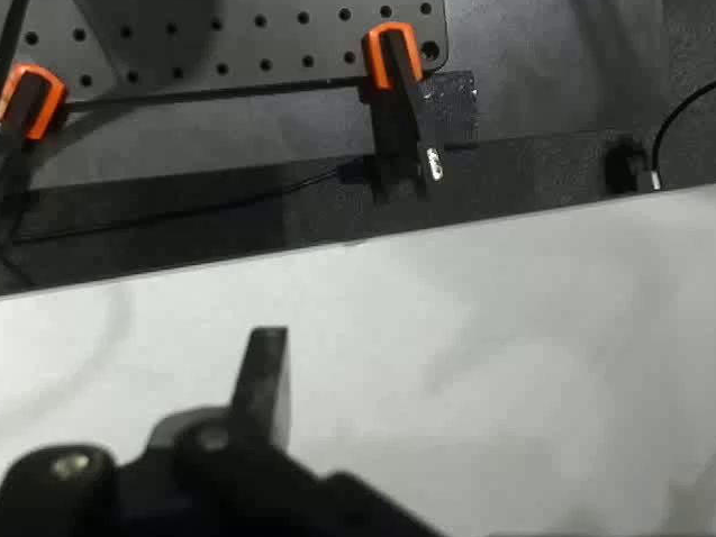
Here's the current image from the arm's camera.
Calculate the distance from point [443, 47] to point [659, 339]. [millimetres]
288 mm or so.

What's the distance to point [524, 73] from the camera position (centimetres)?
Maybe 52.5 cm.

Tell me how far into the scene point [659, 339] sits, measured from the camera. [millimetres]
It's 631 mm away.

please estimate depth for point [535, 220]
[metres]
The depth is 0.596 m.

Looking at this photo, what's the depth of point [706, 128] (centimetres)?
146.5 cm or so.

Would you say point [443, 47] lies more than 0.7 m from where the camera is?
No.

